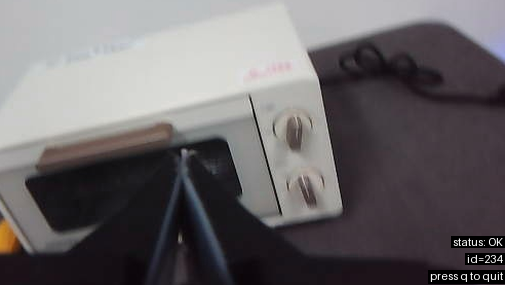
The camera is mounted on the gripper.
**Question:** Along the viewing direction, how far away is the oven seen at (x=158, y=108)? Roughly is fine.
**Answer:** About 44 centimetres.

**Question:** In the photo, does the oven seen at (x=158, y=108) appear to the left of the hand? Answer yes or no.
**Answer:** Yes.

